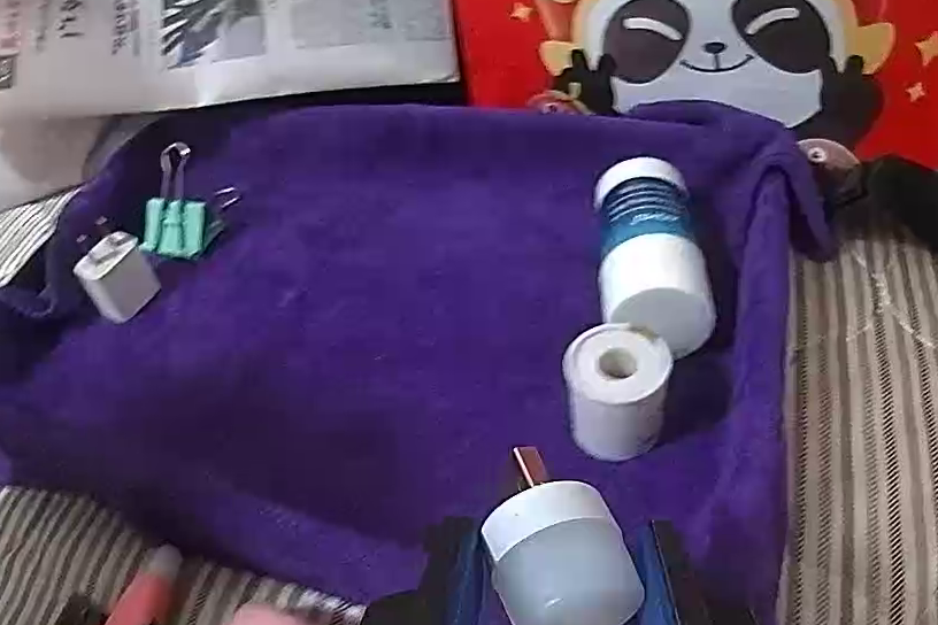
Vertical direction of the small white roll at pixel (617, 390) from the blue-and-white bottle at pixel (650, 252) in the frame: down
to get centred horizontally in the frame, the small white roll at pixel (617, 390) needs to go left.
